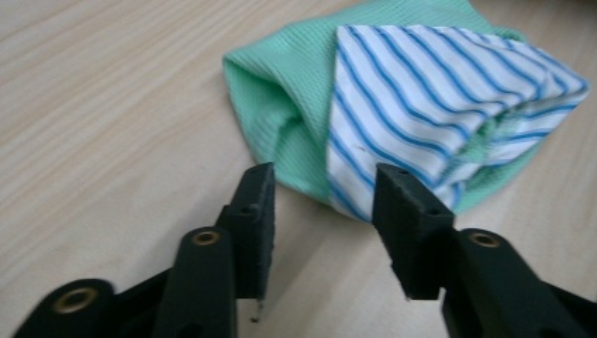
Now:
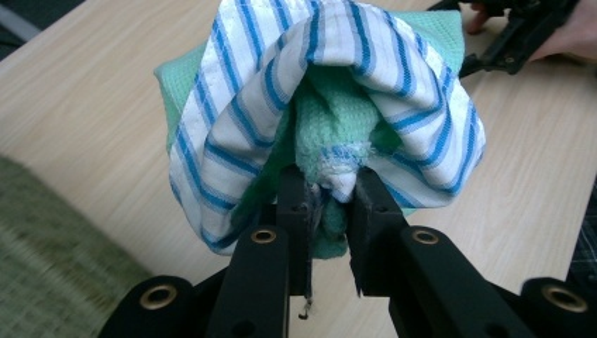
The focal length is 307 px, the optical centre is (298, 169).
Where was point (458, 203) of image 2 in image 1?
hidden
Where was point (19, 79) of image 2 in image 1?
out of view
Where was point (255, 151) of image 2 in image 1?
moved
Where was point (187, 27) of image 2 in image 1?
out of view
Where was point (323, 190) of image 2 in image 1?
moved
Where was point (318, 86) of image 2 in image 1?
moved
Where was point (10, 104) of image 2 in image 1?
out of view
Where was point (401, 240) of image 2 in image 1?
on the gripper
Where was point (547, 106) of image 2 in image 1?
out of view
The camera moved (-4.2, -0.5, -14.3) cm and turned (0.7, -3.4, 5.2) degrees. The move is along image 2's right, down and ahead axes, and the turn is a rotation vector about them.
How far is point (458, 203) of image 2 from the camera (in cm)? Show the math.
Match in image 1: hidden, so can't triangulate
Depth by eye ≈ 28.8 cm
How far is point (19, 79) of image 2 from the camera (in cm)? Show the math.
Match in image 1: out of view, so can't triangulate
Depth by eye ≈ 33.4 cm
